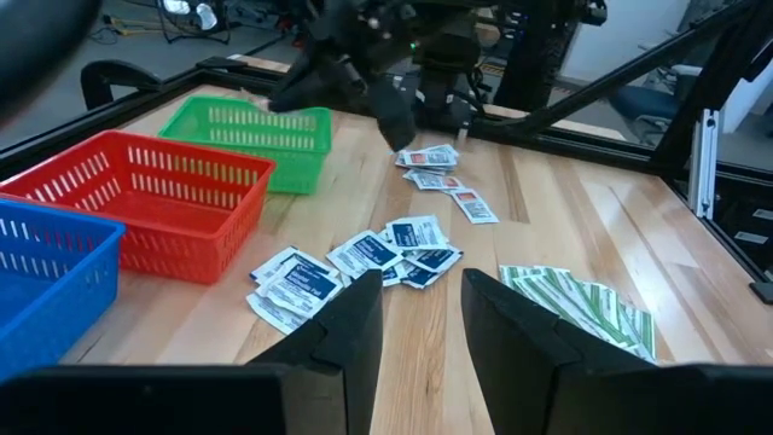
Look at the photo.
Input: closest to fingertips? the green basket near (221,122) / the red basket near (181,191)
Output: red basket
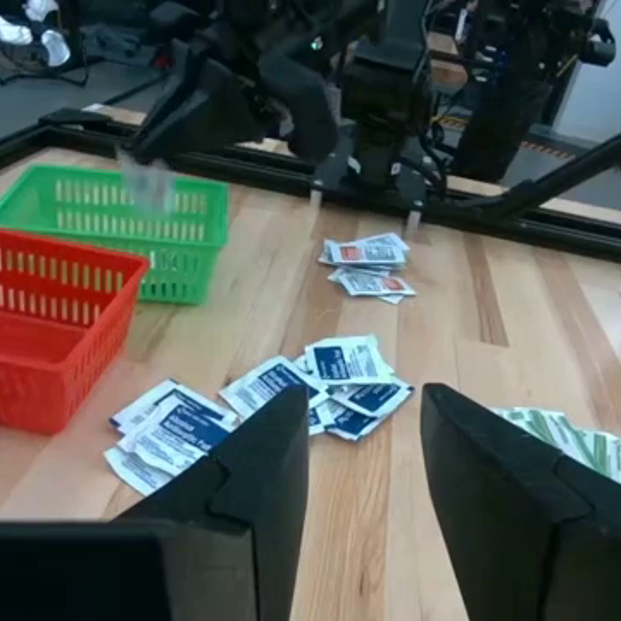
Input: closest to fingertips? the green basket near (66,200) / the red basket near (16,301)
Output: red basket
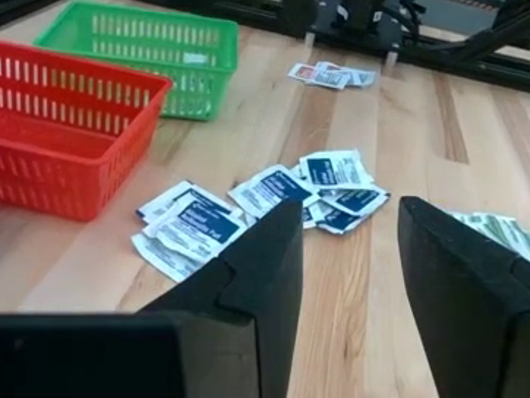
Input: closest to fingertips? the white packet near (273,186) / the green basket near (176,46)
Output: white packet
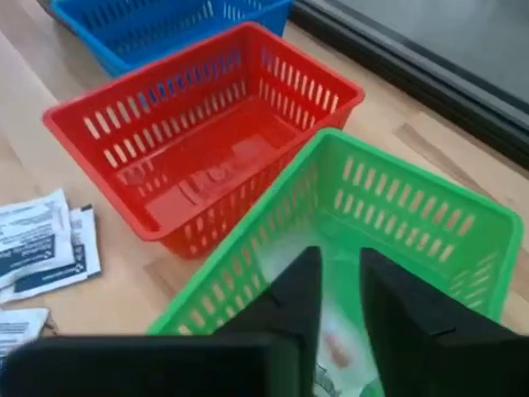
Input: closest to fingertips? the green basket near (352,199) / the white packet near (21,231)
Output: green basket
